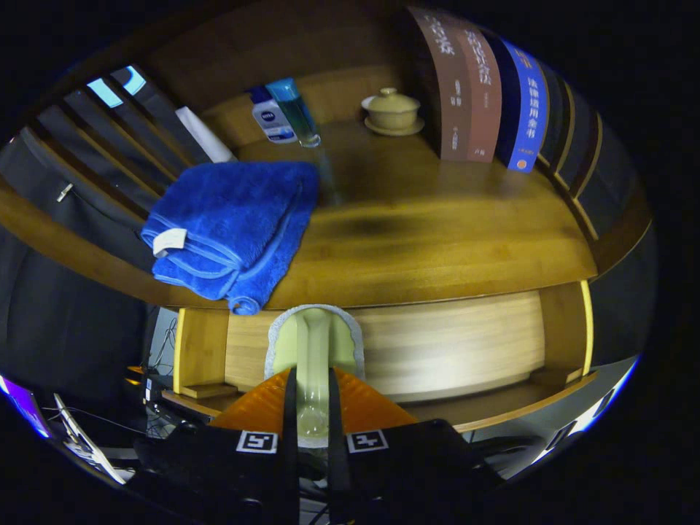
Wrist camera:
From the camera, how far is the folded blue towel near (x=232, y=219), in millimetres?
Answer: 198 mm
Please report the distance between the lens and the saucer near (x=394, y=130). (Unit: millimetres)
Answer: 287 mm
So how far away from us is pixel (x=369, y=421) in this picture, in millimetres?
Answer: 75 mm
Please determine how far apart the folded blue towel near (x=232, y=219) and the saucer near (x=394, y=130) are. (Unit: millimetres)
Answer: 259 mm
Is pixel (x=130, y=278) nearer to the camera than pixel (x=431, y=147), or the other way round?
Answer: pixel (x=130, y=278)
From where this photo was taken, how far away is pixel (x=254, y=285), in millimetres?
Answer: 198 mm
